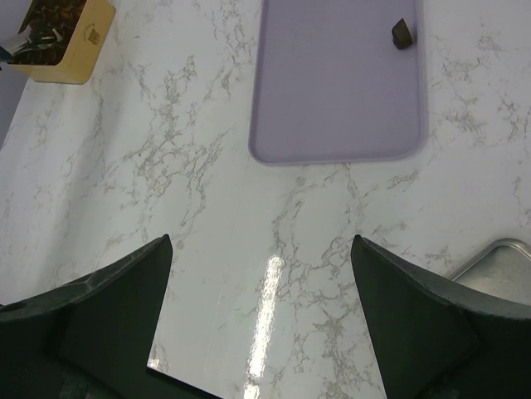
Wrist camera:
Operator: Figure out whether the lilac tray near (338, 99) lies left or right of the hand.
A: left
B: right
Robot: B
Operator: What distance along the pointing axis separates the jaws from the metal tray near (499, 272)?
A: 3.6 centimetres
B: 7.0 centimetres
Robot: B
Operator: I'm aiming for the metal tray near (499, 272): left or right from here?
A: left
B: right
Robot: B
Operator: The lilac tray near (338, 99): still ahead of the fingertips after they advance 55 centimetres in the direction they face?
A: Yes
B: No
Robot: B
